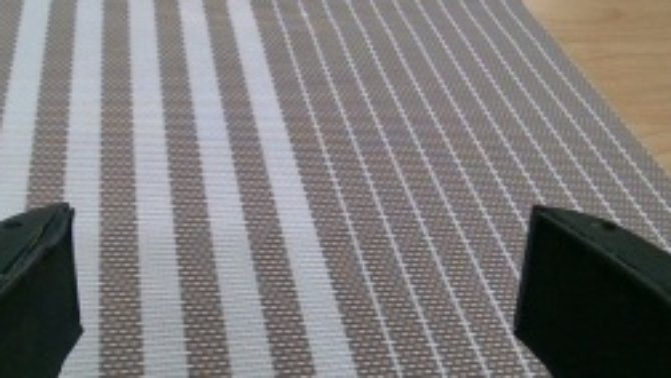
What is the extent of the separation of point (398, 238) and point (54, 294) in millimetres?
128

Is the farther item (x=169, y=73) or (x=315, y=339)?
(x=169, y=73)

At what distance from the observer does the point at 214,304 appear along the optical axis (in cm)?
16.1

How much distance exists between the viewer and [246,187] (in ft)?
0.636

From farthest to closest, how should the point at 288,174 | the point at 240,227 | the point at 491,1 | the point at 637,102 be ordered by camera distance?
the point at 491,1, the point at 637,102, the point at 288,174, the point at 240,227

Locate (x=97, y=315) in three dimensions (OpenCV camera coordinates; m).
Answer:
(-0.065, 0.035, 0.150)

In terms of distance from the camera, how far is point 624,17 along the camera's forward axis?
0.345m

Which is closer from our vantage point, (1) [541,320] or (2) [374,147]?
(1) [541,320]

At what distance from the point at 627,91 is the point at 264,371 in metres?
0.226

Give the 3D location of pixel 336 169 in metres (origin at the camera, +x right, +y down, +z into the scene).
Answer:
(0.000, -0.007, 0.210)

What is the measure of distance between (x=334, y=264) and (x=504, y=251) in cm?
6.0

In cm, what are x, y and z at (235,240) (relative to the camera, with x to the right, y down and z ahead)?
(-3.2, 1.6, 17.8)

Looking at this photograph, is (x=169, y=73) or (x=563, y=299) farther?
(x=169, y=73)

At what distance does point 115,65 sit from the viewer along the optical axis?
22.2 cm

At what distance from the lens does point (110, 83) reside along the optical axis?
0.214m

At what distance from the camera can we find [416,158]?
0.735ft

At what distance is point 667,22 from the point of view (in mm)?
352

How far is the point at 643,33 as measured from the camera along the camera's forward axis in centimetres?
33.6

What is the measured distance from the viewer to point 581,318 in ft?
0.297

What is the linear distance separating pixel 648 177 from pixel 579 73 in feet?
0.219

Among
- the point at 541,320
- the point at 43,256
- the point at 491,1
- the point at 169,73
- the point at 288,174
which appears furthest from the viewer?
the point at 491,1

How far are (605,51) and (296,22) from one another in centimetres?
15.8
